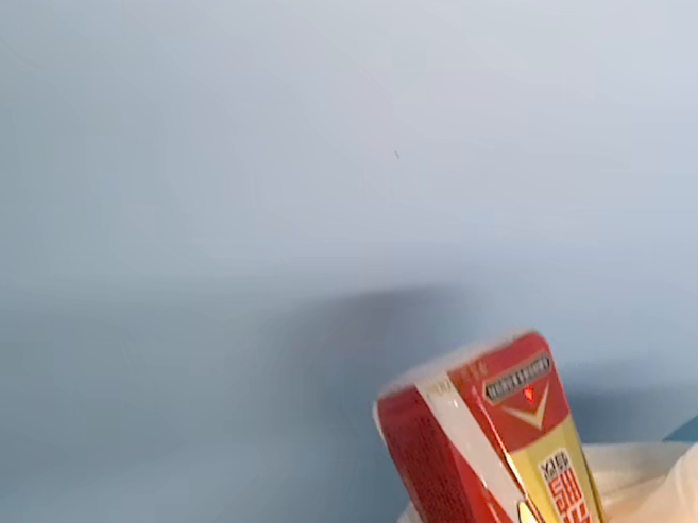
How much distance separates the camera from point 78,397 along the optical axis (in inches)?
15.57

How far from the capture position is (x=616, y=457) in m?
0.33

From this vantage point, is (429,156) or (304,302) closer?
(429,156)

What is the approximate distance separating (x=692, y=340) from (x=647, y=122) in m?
0.18

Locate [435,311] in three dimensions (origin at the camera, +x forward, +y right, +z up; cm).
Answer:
(39.8, 4.9, -2.7)

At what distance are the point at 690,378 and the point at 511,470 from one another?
284 mm

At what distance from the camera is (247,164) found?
33.5 centimetres

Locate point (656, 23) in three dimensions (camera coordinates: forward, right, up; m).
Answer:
(0.315, 0.142, 0.105)

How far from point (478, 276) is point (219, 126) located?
145 millimetres

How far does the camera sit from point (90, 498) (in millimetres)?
434

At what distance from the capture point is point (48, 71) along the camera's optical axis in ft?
1.00

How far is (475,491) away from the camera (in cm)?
25.5

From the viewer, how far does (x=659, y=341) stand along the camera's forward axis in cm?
44.2

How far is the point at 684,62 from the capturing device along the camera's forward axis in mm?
328

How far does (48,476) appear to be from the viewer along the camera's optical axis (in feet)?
1.38

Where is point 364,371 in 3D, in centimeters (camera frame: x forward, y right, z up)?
(41.4, 1.3, -5.9)

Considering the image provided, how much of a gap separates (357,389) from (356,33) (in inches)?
7.57

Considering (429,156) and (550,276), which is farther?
(550,276)

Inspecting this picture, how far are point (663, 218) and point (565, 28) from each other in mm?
131

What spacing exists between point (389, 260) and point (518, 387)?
128 millimetres
